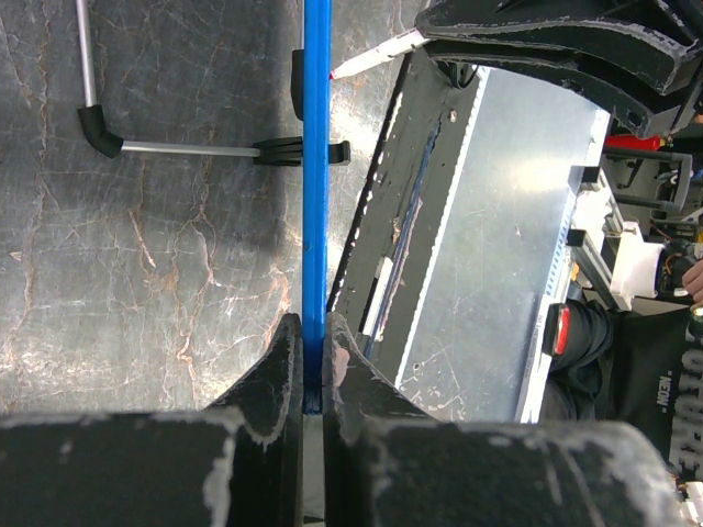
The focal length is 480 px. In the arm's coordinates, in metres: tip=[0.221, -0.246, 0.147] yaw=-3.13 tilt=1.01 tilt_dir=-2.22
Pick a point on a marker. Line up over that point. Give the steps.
Marker: at (408, 41)
Going straight down, the gripper lands at: (128, 273)
Offset right in the picture ≈ 0.117 m
Offset up in the picture ≈ 0.121 m
Picture right, in the arm's axes = (cos(yaw), sin(yaw)) = (cos(-3.13), sin(-3.13)) = (-1.000, -0.012)
Picture up, in the arm's axes = (-sin(yaw), cos(yaw)) = (0.012, -1.000)
Move = offset right × picture right + offset up × picture up = 0.117 × (-1.000, -0.012) + 0.121 × (0.012, -1.000) = (-0.116, -0.122) m
Target = tip + move = (0.221, -0.246) + (-0.116, -0.122) = (0.105, -0.368) m
Distance to move = √((-0.116)² + (-0.122)²) = 0.168 m
Lined up before the move (within 0.02 m)? 0.168 ≥ 0.02, so no
